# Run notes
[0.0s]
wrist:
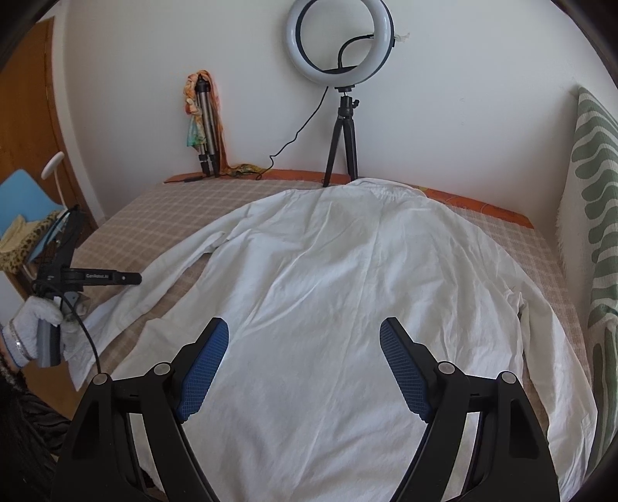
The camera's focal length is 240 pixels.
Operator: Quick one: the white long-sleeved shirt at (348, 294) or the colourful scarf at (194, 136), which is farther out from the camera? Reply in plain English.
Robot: The farther one is the colourful scarf.
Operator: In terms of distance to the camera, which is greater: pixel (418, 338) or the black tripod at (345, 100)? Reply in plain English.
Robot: I think the black tripod at (345, 100).
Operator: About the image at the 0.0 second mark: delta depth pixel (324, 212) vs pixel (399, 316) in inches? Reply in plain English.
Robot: My estimate is 6.4 in.
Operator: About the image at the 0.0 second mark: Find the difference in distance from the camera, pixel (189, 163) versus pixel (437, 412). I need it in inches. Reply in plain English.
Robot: Roughly 27.1 in farther from the camera.
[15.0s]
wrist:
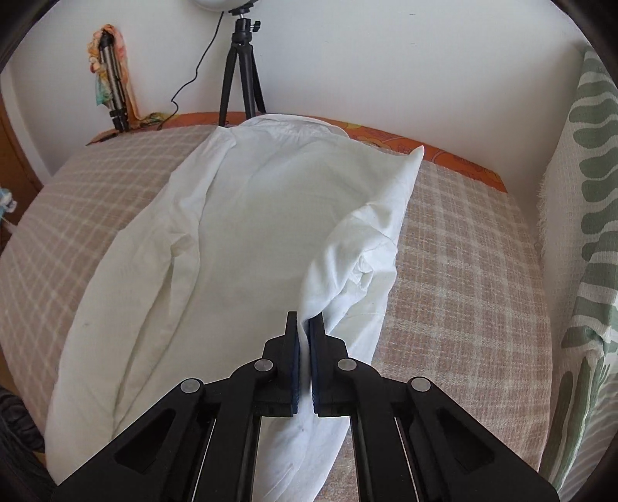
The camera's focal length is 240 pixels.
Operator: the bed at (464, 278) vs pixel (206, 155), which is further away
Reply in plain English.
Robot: Pixel (206, 155), I'd say.
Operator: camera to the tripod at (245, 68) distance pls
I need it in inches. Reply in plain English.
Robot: 10.6 in or so.
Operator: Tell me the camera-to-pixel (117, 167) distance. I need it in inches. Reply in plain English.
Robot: That's 12.6 in.
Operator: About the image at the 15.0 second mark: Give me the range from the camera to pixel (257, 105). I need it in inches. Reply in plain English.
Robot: Approximately 15.3 in.
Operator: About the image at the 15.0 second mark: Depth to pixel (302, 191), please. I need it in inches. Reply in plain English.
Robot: Around 9.8 in.
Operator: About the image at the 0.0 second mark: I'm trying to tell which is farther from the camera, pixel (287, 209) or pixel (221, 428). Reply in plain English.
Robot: Pixel (287, 209), I'd say.
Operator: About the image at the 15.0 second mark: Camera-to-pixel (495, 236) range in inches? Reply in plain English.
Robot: It's about 9.3 in away.
